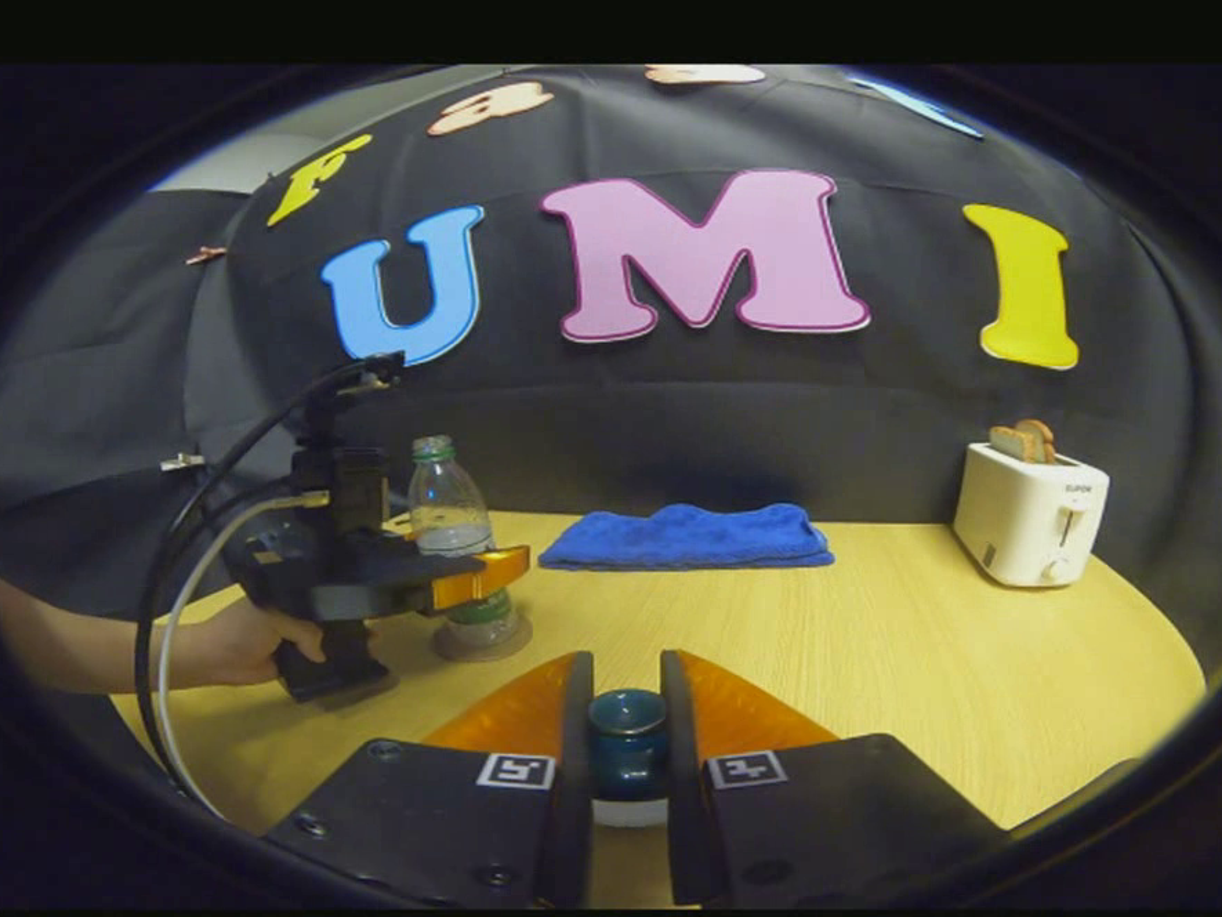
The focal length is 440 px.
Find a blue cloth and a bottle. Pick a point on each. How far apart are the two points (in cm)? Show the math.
Blue cloth: at (692, 537), depth ≈ 56.8 cm
Bottle: at (452, 524), depth ≈ 32.9 cm
Gap in the image plane ≈ 22.7 cm
Depth gap = 56.8 - 32.9 = 23.9 cm
Total distance = √(gap in the image plane² + depth gap²) = √(22.7² + 23.9²) = 33.0 cm
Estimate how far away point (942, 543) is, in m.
0.49
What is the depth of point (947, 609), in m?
0.35
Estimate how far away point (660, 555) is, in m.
0.53
